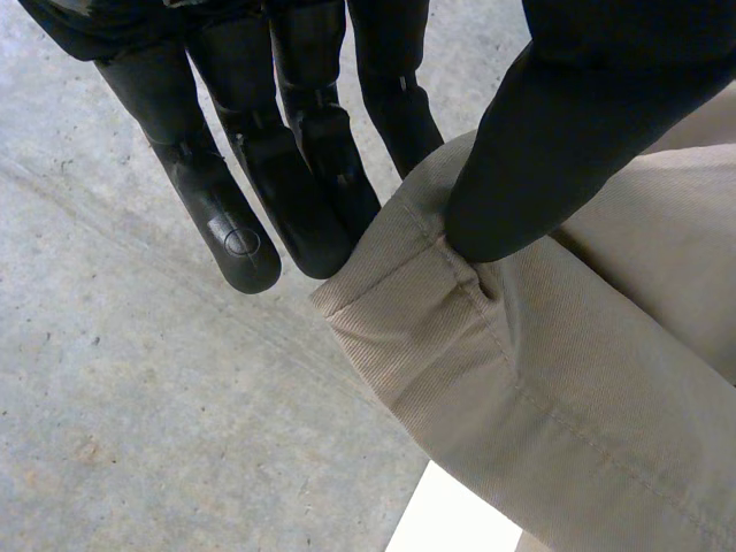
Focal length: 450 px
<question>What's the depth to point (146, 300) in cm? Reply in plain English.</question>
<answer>That's 63.7 centimetres.</answer>
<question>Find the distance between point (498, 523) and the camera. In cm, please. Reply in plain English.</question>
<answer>Around 42.1 centimetres.</answer>
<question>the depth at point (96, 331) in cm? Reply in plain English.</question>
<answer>I'd say 61.3 centimetres.</answer>
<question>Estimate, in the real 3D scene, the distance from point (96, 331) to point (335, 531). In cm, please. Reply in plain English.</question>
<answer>The distance is about 42.7 centimetres.</answer>
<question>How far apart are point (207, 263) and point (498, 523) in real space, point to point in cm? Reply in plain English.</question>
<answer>My estimate is 50.5 centimetres.</answer>
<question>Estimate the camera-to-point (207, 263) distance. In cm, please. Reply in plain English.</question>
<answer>About 66.8 centimetres.</answer>
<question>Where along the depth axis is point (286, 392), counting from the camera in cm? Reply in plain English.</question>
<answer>Close to 64.8 centimetres.</answer>
